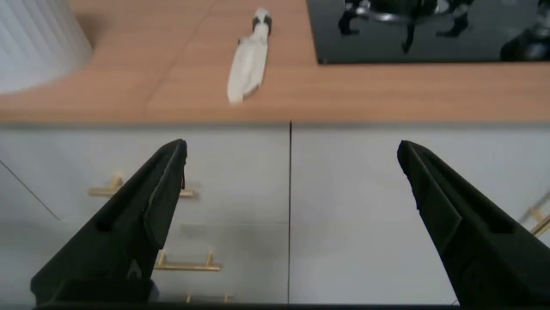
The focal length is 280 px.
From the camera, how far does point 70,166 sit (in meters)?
0.418

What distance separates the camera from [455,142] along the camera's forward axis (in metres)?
0.364

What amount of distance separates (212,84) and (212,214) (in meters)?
0.263

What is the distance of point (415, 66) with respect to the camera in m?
0.376

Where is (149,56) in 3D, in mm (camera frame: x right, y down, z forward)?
(-178, -142, 405)

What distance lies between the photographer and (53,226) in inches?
21.83

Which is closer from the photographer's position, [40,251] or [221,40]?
[221,40]

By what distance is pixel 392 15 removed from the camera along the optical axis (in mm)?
488

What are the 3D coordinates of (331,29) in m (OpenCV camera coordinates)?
(0.093, -0.200, 0.450)

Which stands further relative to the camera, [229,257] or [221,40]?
[229,257]

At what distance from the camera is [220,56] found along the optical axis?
0.402 m

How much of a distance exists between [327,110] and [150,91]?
0.212 meters

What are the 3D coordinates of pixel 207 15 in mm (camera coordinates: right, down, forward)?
(-124, -264, 529)

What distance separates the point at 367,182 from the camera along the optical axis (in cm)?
43.2

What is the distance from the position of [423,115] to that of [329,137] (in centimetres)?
11.1

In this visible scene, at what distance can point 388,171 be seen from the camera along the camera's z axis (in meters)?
0.411

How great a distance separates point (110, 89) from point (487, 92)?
0.458 m

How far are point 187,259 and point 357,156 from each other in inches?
18.34

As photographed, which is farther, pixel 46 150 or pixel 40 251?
pixel 40 251

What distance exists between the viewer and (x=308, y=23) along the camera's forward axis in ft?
1.561

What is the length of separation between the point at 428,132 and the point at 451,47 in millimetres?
151
